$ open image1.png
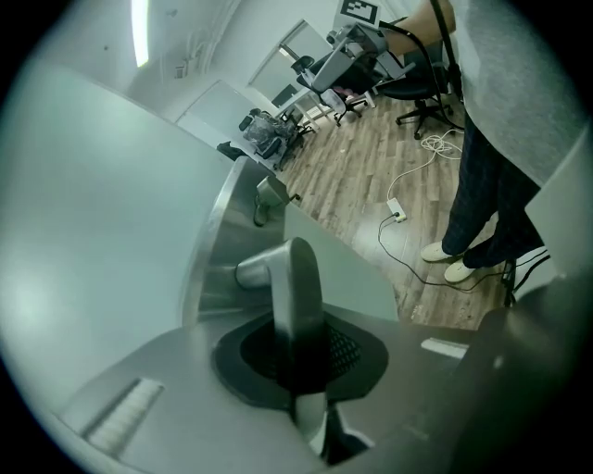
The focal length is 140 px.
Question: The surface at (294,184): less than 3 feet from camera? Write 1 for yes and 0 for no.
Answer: 0

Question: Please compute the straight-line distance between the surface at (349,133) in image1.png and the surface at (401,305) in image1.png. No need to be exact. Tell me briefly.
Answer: About 7 feet.

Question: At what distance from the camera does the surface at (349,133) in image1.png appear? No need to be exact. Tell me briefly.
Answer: 5 feet from the camera.

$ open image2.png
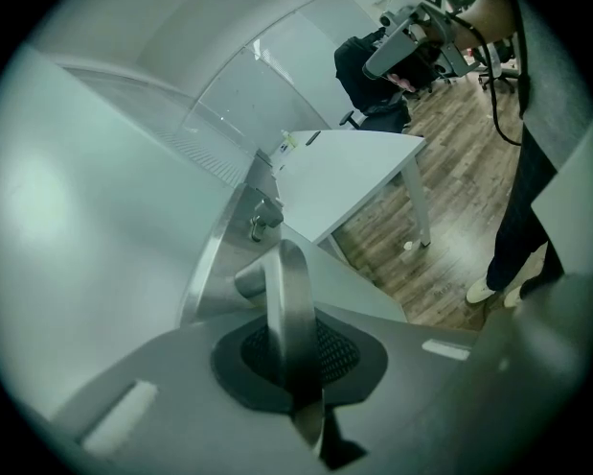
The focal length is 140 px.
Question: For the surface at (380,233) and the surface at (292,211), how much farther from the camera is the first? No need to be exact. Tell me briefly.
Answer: That's about 1 foot.

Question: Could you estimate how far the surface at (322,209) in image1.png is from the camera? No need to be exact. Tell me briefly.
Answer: Roughly 5 feet from the viewpoint.

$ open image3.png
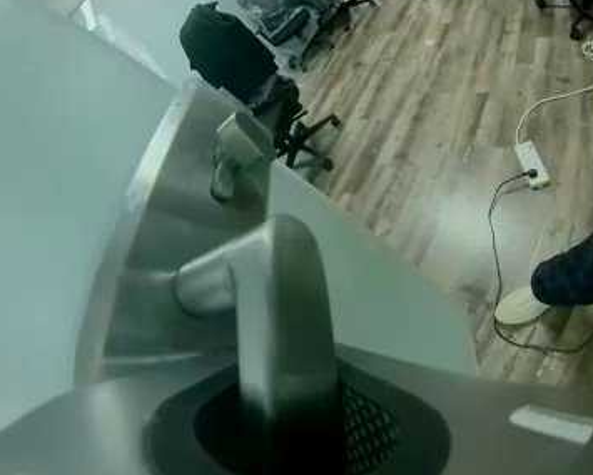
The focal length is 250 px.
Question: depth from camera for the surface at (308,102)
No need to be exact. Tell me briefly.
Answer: 6 feet or so.

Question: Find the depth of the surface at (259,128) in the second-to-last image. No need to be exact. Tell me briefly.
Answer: 6 feet.

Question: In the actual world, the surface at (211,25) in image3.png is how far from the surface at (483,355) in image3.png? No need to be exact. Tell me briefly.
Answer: roughly 6 feet

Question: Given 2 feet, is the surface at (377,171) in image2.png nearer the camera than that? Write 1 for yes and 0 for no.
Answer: 1

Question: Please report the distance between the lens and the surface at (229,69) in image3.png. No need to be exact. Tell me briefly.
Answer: Roughly 4 feet from the viewpoint.

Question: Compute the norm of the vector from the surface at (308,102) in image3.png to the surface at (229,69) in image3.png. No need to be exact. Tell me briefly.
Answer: 3 feet

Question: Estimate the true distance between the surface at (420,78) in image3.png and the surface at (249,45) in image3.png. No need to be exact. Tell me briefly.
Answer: roughly 3 feet

